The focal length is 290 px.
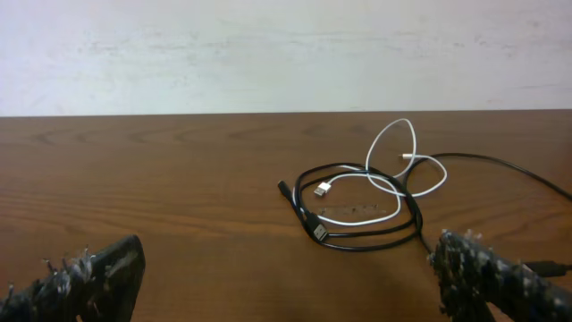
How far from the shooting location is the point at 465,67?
1.806 ft

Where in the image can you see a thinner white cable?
(326,187)

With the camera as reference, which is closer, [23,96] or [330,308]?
[330,308]

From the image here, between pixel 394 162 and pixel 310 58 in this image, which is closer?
pixel 394 162

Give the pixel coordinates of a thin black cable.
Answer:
[363,248]

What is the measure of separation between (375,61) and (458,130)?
0.194 m

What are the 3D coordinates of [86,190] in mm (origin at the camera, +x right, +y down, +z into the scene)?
(-280, 43, 408)

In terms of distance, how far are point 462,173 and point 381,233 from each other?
0.181 m

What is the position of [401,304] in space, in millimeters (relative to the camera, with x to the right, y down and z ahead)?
(103, 126, 250)

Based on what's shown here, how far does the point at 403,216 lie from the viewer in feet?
1.117

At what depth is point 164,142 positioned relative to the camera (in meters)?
0.519

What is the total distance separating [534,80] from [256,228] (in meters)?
0.609

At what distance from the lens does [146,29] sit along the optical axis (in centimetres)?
54.0

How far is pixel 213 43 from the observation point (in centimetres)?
54.3

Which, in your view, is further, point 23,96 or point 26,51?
point 23,96

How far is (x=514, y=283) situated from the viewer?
6.3cm

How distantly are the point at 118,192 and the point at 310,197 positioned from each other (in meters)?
0.266

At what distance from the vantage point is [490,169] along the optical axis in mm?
413

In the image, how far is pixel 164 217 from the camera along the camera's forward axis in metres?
0.354
